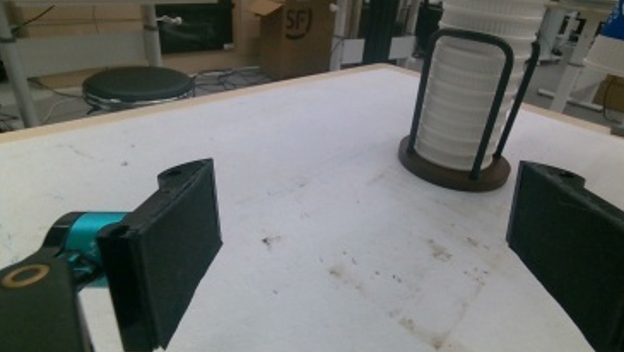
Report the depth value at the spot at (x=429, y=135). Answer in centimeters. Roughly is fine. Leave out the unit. 33
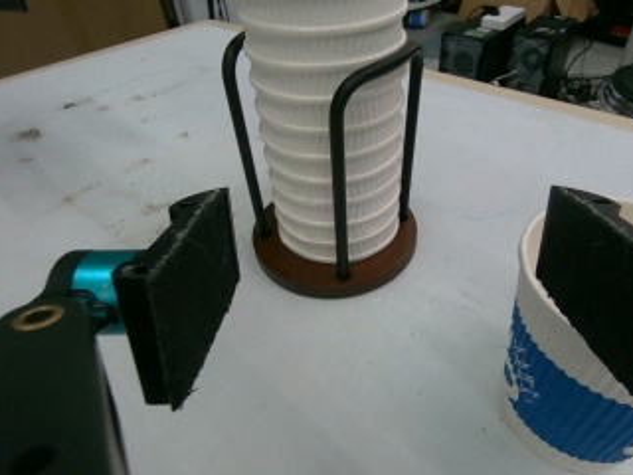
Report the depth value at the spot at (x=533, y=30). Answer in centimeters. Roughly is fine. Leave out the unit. 152
